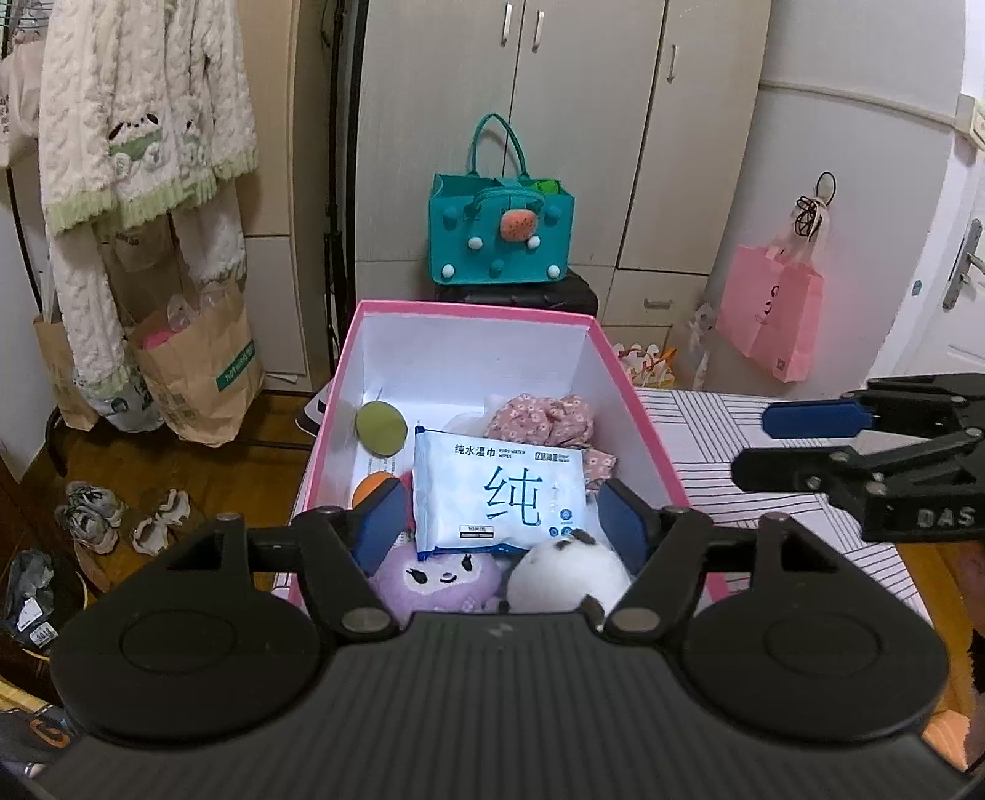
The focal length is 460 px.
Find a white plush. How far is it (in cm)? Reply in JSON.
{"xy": [562, 570], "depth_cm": 23.0}
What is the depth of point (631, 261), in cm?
122.2
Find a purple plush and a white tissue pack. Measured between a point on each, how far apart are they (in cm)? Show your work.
Purple plush: pixel (456, 581), depth ~ 25.5 cm
White tissue pack: pixel (484, 495), depth ~ 28.2 cm
Difference in the image plane ~ 5.0 cm
Depth difference = 28.2 - 25.5 = 2.7 cm
Distance = sqrt(difference in the image plane**2 + depth difference**2) = sqrt(5.0**2 + 2.7**2) = 5.7 cm
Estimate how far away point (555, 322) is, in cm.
39.5
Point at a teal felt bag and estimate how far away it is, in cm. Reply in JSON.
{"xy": [490, 229], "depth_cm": 88.5}
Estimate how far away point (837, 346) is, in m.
0.819
